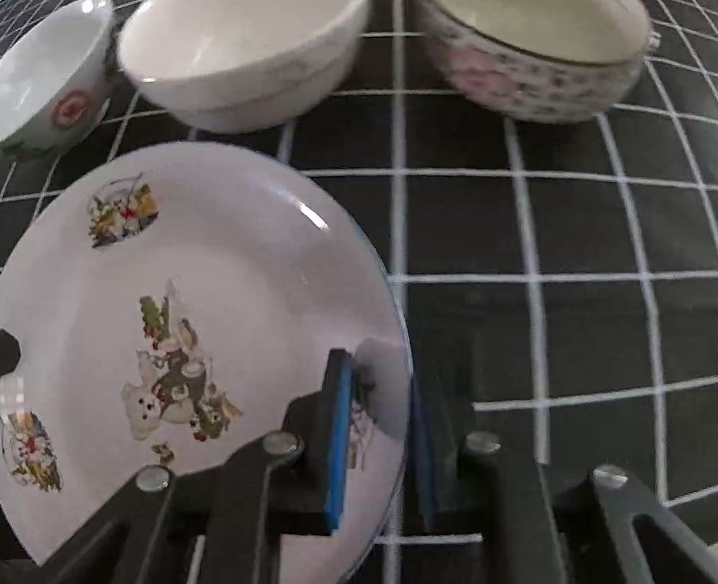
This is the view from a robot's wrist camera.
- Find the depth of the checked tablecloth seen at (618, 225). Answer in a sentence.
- It's about 15.2 cm away.
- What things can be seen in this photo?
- A decorated plate, three bowls, a black cloth with white grid lines, and a black gripper with blue pads are in view.
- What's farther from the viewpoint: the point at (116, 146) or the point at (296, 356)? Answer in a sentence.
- The point at (116, 146) is deeper.
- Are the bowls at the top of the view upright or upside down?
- They are upright, with their open sides facing up.
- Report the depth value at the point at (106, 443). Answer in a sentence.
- The point at (106, 443) sits about 13.7 cm away.
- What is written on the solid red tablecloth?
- The tablecloth isn't solid red; it is black with white grid lines, and no writing can be seen on it.
